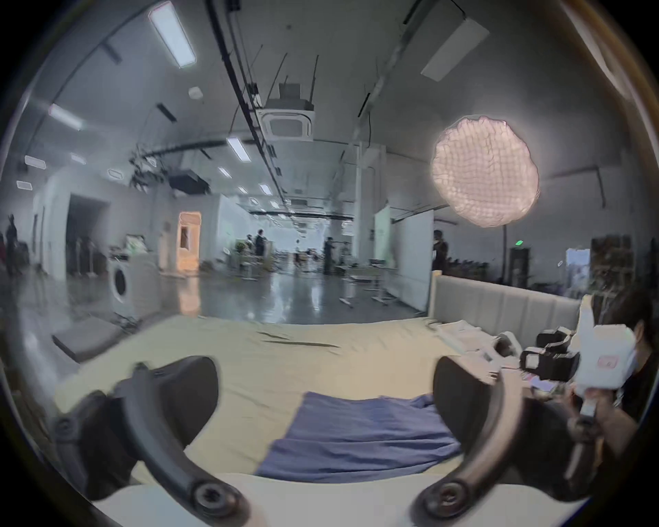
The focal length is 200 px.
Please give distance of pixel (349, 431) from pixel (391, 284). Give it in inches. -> Estimated: 174 in.
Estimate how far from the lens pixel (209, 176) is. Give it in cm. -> It's roughly 609 cm from the lens.
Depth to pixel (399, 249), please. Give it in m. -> 4.15 m or so.
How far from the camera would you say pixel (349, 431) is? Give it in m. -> It's roughly 0.39 m from the lens.
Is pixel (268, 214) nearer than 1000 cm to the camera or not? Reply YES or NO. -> YES
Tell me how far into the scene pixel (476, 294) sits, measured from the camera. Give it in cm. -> Around 97 cm.
